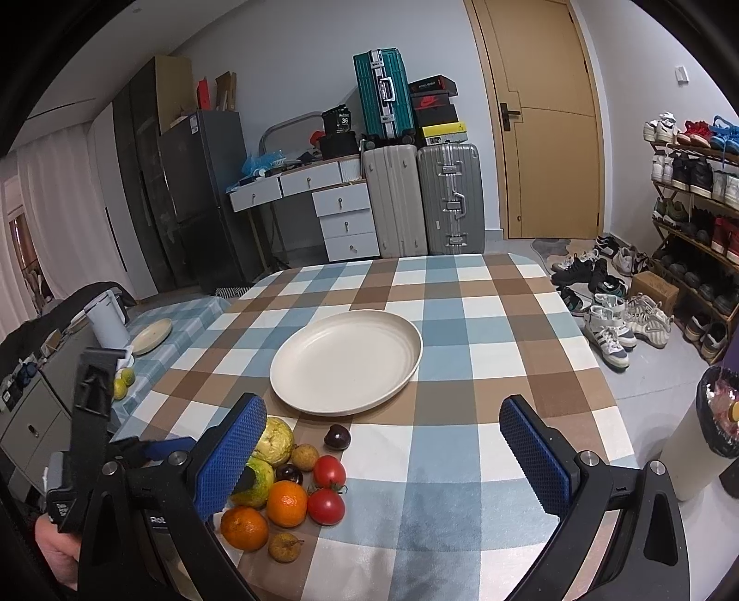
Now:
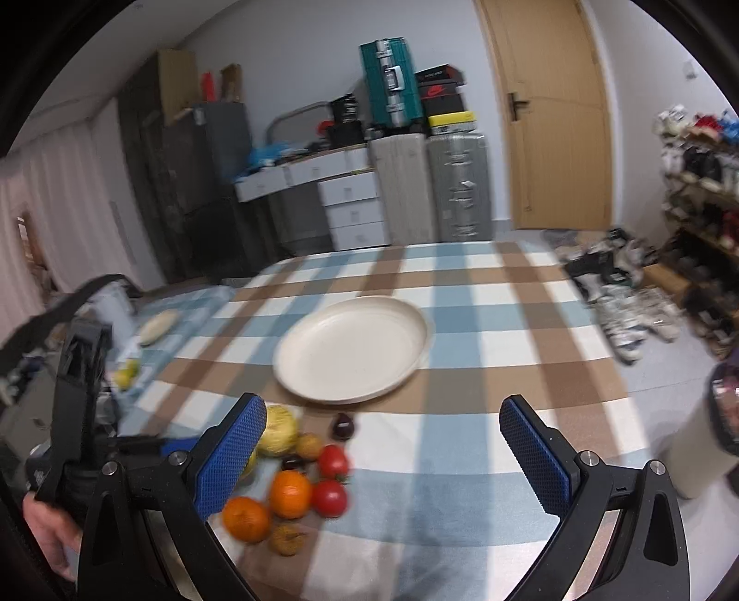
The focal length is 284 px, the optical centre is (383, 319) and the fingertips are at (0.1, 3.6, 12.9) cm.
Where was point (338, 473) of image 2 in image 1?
[333, 483]
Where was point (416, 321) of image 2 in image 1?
[409, 334]
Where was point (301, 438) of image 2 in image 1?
[297, 450]
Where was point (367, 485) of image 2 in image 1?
[362, 493]
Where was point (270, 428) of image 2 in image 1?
[267, 439]
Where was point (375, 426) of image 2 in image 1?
[368, 437]
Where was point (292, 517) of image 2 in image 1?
[289, 525]
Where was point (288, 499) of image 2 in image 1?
[285, 508]
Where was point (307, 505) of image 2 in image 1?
[304, 514]
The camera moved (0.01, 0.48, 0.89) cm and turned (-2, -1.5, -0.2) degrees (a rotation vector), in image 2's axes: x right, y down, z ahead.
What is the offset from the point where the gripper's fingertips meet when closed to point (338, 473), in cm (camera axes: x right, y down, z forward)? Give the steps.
In image 1: (333, 483)
Lens distortion: too large to triangulate
Estimated depth ≈ 21.8 cm
Right of the camera ≈ -3.9 cm
Down from the camera ≈ 13.3 cm
From the fingertips = (right, down, depth) − fingertips = (-3.9, 13.3, 21.8) − (0.1, 3.6, 12.9) = (-4.0, 9.7, 8.9) cm
Is that point where the fingertips would close? no
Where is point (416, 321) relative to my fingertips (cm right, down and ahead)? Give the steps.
In image 1: (409, 334)
Lens distortion: small
With the camera's turn undone = (409, 334) rotated by (2, 1.5, 0.2) degrees = (416, 324)
Parallax in y = 324 − 321 = 3 px, too small to triangulate
Estimated depth ≈ 38.8 cm
Right of the camera = (x − centre x) × depth / focal length = (416 − 383) × 38.8 / 284 = 4.5 cm
Down from the camera = (y − centre y) × depth / focal length = (321 − 319) × 38.8 / 284 = 0.3 cm
From the fingertips = (right, down, depth) − fingertips = (4.5, 0.3, 38.8) − (0.1, 3.6, 12.9) = (4.4, -3.3, 25.9) cm
Is that point where the fingertips would close? no
